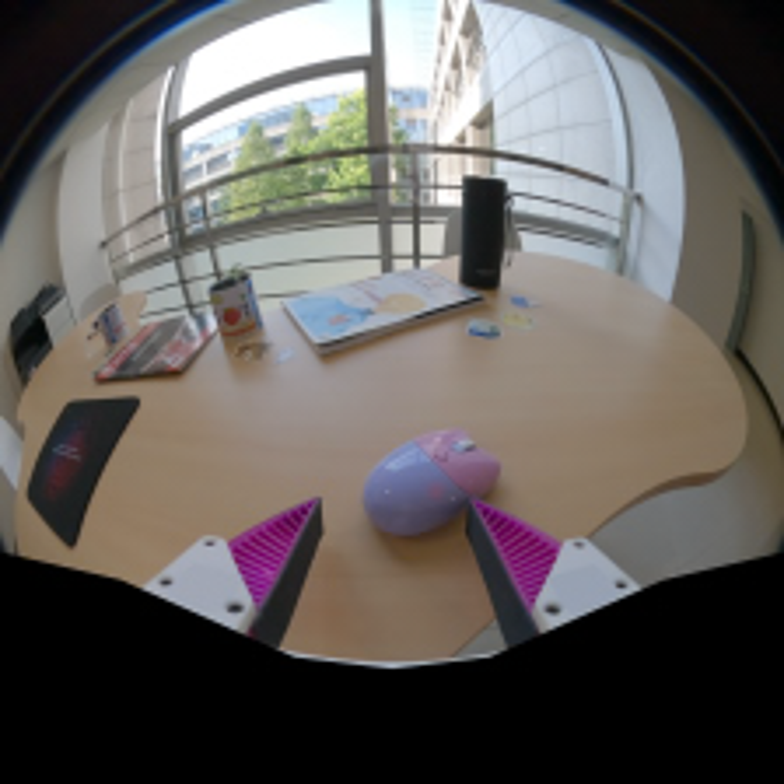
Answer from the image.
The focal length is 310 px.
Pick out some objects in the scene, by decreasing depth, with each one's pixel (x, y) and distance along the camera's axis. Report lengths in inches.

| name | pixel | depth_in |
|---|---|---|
| small yellow sticker | [523, 320] | 17.0 |
| black cylindrical speaker | [484, 201] | 16.6 |
| illustrated book | [341, 316] | 16.6 |
| red magazine | [169, 344] | 16.4 |
| decorated mug | [232, 302] | 14.9 |
| purple and pink computer mouse | [421, 484] | 7.1 |

